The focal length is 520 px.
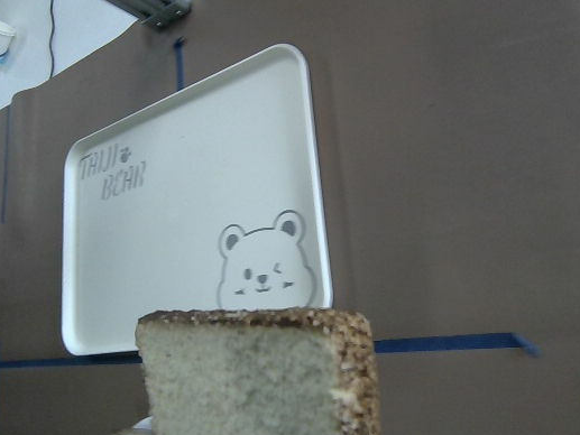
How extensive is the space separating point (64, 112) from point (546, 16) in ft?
1.999

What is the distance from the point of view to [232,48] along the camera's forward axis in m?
0.540

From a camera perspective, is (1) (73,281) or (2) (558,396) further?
(1) (73,281)

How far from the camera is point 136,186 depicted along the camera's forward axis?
59.9 cm

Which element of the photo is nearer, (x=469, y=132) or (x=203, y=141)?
(x=469, y=132)

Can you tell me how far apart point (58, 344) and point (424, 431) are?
1.552ft

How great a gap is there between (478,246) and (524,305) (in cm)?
4.9

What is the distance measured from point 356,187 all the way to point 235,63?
0.206m

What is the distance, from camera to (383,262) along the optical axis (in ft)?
1.312

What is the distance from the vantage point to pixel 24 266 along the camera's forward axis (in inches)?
28.45

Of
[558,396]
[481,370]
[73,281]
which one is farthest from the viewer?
[73,281]

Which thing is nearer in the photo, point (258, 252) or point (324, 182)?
point (324, 182)

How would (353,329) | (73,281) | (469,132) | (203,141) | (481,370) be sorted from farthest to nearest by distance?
(73,281) → (203,141) → (469,132) → (481,370) → (353,329)

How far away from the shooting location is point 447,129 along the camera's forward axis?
0.388 meters

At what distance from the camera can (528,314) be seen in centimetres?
33.3

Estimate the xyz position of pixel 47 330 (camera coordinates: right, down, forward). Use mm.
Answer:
(-308, 144, 662)

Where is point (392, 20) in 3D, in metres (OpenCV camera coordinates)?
(0.085, -0.163, 0.431)

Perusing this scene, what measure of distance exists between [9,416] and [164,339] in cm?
66.4

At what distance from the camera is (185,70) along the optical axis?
1.901 feet

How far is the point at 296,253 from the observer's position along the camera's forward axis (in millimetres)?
448

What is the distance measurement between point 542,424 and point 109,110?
576 mm

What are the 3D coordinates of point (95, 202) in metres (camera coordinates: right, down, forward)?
(-0.239, -0.019, 0.641)

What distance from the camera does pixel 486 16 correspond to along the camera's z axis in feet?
1.259
